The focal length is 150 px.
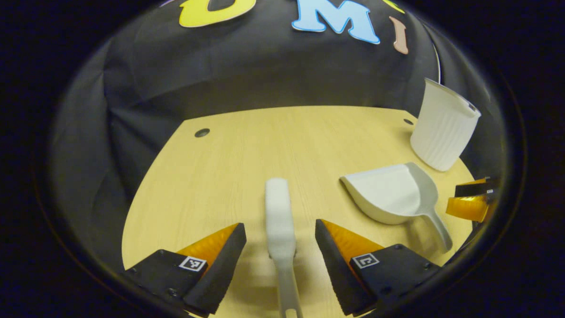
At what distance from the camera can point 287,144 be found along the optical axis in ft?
1.358

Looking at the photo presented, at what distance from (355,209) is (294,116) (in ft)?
1.376

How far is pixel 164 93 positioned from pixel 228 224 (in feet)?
1.897

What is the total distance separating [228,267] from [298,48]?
2.119 ft

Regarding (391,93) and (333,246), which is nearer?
(333,246)

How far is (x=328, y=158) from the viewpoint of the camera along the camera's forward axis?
370mm

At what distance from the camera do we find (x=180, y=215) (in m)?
0.236

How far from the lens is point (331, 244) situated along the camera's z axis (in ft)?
0.307

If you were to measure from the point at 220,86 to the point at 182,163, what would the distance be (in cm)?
34.1

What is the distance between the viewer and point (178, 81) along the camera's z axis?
1.285ft

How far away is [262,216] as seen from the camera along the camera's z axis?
250 mm

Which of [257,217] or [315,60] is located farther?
[315,60]

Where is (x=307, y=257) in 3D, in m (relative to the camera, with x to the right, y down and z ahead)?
(0.041, 0.177, 0.189)

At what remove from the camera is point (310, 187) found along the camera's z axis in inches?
11.87

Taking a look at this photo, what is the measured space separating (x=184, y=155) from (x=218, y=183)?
178 mm

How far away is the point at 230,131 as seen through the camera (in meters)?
0.470

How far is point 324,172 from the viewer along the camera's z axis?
33.3cm

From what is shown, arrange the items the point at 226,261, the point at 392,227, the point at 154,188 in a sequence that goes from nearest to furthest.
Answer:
the point at 226,261, the point at 392,227, the point at 154,188

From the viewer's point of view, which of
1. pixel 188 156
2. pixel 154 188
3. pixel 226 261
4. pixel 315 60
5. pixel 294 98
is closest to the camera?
pixel 226 261

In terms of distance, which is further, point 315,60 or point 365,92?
point 365,92

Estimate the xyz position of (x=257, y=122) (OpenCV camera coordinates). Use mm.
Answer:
(-88, -144, 511)

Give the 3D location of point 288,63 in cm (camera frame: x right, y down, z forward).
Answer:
(2.5, -39.5, 45.4)

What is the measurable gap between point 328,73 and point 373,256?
65.8cm
